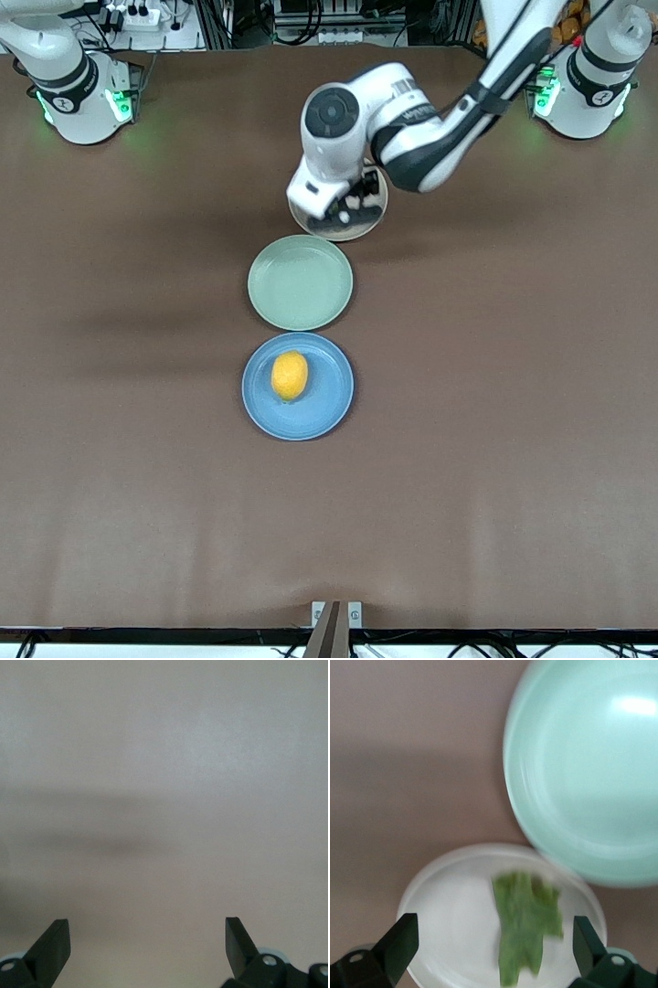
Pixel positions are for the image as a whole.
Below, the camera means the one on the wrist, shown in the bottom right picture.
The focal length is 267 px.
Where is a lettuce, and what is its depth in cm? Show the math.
Position in the image: (526, 924)
Opposite edges: (500, 930), (562, 925)
Apparent size = √((562 − 500)² + (930 − 925)²) = 62 px
Actual size ≈ 6.2 cm
Depth = focal length × actual size ÷ apparent size = 267 × 6.2 ÷ 62 = 26.7 cm
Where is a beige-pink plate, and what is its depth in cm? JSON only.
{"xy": [449, 935], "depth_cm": 27.5}
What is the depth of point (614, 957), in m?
0.11
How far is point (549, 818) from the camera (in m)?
0.21
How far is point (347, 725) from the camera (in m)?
0.22
